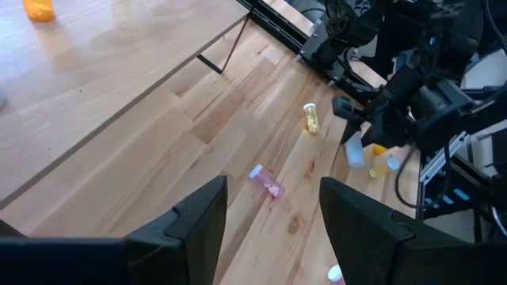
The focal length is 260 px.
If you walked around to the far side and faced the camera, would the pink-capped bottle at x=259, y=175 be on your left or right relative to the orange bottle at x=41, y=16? left
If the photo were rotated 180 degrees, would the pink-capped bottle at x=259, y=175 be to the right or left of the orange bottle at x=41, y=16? left
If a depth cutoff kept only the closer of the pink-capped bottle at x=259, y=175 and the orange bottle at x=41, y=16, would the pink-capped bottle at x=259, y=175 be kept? no
